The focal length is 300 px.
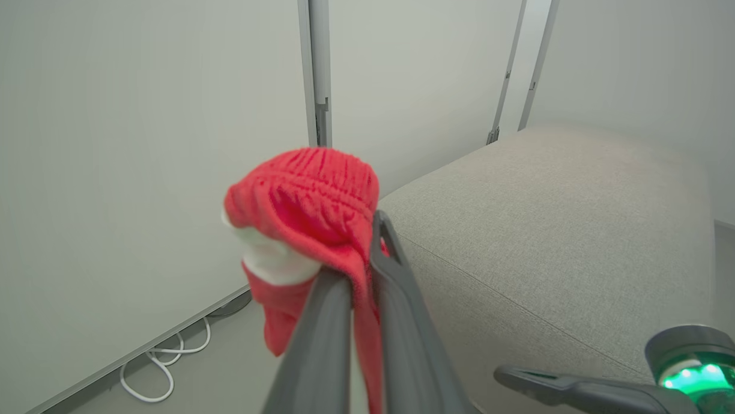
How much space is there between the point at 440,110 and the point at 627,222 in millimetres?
727

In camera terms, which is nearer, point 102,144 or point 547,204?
point 102,144

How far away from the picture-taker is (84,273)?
1.581 feet

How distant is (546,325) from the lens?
14.44 inches

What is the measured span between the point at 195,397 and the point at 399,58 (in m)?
0.960

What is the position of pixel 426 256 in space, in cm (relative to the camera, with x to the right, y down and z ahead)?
(9.7, 8.2, 48.5)

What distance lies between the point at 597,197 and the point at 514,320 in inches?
13.83

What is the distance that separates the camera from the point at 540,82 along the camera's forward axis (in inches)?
51.29

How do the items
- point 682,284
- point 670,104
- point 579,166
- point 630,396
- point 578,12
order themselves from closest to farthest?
point 630,396
point 682,284
point 579,166
point 670,104
point 578,12

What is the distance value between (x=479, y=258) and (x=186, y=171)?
53.8cm

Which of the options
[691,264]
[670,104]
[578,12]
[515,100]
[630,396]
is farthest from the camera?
[515,100]

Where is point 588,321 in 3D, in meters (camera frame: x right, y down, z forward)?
(0.274, 0.143, 0.353)

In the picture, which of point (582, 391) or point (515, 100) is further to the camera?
point (515, 100)

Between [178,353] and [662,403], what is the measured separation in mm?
829

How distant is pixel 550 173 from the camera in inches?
25.51

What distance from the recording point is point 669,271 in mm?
402

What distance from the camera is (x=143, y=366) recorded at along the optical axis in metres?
0.643

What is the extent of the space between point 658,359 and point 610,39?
139.0 cm

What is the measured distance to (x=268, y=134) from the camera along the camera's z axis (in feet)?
2.068

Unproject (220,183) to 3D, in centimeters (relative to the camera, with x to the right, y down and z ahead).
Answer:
(-30.1, -4.8, 59.7)

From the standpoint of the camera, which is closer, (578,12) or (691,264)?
(691,264)

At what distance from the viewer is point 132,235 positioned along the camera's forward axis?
51.4 centimetres

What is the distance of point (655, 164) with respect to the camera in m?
0.738
